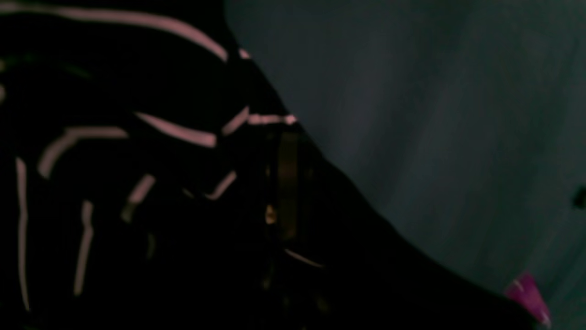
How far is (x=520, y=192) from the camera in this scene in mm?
161

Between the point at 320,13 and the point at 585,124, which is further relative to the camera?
the point at 585,124

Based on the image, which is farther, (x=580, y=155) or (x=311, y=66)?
(x=580, y=155)

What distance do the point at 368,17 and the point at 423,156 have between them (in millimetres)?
75

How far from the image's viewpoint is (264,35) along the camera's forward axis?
9.8 centimetres

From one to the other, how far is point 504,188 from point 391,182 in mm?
83

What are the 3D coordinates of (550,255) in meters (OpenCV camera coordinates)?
(0.200, 0.070, 0.192)

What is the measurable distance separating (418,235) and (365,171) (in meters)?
0.06

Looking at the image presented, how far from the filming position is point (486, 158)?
145mm

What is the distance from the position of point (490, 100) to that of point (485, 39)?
0.03m

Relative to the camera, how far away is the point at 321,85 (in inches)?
4.29

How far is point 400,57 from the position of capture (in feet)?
0.37

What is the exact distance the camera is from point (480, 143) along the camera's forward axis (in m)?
0.14

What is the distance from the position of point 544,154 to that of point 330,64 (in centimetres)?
15.3

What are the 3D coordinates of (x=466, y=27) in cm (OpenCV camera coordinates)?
(8.0, -6.4, 11.5)

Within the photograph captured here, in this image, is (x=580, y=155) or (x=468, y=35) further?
(x=580, y=155)

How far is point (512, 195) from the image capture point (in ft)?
0.53

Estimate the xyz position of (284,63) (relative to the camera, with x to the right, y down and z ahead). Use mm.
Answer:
(-4, -42, 103)

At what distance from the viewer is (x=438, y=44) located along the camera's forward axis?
0.12m

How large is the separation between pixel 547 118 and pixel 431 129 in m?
0.08

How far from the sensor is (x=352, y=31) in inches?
4.12
